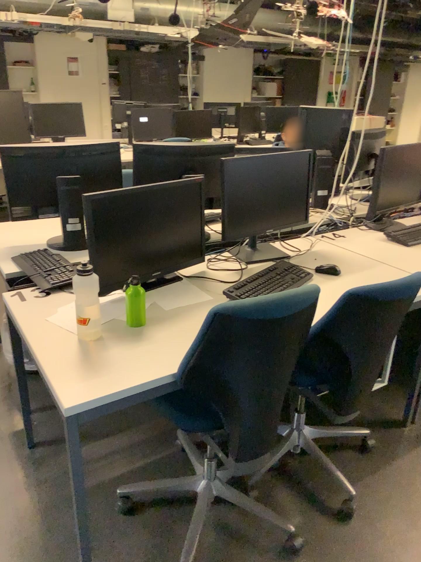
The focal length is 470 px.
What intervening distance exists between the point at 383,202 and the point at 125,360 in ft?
7.21

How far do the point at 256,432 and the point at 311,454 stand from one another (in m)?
0.69

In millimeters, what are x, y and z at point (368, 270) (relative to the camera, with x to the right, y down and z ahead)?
(709, -21, 2080)

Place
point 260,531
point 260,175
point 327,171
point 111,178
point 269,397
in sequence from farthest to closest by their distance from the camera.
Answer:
point 327,171 → point 111,178 → point 260,175 → point 260,531 → point 269,397

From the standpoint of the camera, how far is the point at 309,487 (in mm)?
1850

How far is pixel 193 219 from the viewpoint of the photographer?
199 cm

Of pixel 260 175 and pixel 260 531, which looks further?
pixel 260 175

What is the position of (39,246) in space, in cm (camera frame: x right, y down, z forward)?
(-87, -15, 238)

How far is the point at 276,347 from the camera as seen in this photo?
126cm

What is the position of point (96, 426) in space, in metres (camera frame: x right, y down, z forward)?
(-0.53, 0.70, 2.16)

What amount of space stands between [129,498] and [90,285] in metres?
0.85

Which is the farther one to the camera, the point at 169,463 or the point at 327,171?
the point at 327,171

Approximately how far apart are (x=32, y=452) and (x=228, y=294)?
115 cm

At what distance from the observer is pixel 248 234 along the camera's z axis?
2156 millimetres

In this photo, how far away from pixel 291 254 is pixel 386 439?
96cm

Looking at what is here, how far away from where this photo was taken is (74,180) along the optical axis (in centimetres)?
222

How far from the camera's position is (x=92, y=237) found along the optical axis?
1652 mm

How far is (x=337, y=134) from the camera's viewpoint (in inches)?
112

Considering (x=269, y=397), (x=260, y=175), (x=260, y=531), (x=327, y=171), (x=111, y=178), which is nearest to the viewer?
(x=269, y=397)

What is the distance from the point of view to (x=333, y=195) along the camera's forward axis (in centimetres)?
250

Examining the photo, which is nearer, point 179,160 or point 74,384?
point 74,384

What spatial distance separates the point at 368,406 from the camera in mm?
2346

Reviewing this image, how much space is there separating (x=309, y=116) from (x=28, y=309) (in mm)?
2224
